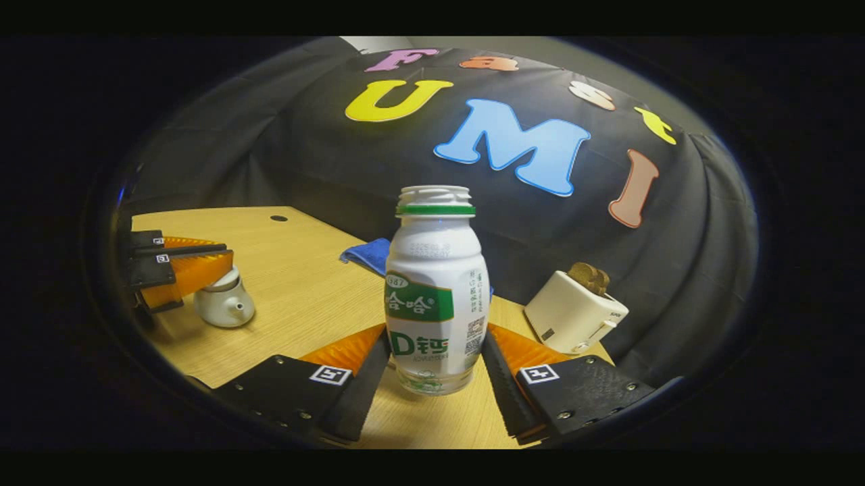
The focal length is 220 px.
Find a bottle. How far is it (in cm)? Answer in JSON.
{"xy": [436, 279], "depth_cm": 10.1}
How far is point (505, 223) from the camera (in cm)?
52.5
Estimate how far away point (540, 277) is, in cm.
52.9
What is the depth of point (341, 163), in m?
0.635
